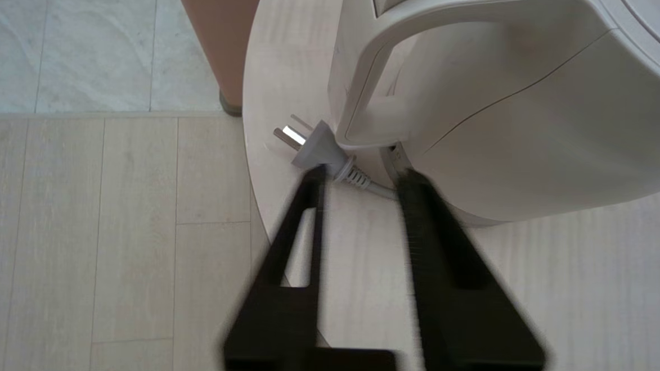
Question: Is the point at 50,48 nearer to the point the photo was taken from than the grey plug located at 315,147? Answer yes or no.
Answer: No

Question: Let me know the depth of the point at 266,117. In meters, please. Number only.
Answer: 0.276

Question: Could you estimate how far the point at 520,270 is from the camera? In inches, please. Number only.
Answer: 10.8

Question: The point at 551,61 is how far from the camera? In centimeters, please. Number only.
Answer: 12.4

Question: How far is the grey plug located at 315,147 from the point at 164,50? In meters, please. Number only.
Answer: 1.082

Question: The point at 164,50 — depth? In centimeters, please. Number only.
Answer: 112.5

